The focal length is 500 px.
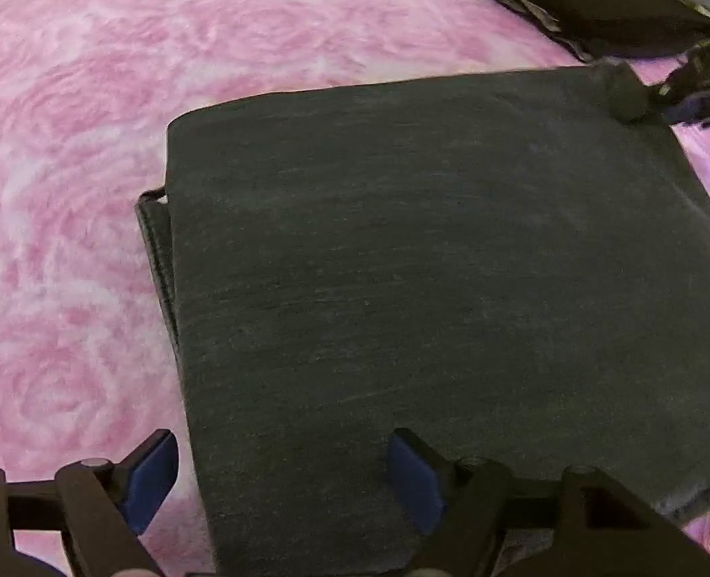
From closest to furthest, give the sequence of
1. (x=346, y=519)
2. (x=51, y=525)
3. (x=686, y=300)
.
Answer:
(x=51, y=525) < (x=346, y=519) < (x=686, y=300)

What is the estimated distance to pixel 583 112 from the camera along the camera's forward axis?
10.58 inches

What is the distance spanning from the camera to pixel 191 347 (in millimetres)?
172

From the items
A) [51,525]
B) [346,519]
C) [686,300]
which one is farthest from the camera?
[686,300]

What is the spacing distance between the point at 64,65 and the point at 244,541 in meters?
0.338

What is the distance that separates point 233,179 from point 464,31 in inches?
10.80

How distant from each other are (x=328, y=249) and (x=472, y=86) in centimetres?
14.8

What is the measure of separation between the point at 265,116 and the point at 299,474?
173mm

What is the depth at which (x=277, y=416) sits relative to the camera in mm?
161

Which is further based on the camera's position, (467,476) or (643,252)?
(643,252)

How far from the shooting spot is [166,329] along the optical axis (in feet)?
0.676

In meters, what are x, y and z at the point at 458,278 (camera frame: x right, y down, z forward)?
(0.041, -0.004, 0.196)

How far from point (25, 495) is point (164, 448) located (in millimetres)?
48

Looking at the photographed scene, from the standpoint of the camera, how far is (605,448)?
16.6 centimetres

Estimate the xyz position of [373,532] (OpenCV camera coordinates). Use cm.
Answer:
(0.8, 7.6, 14.4)

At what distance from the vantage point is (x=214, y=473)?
15.0 cm

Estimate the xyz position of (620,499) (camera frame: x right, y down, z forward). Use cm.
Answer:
(5.4, 3.9, 8.2)

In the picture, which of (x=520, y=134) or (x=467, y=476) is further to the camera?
(x=520, y=134)

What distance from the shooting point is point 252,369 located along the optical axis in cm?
16.9

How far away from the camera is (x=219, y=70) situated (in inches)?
12.25

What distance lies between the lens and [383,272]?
194 mm

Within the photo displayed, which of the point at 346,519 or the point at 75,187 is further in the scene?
the point at 75,187
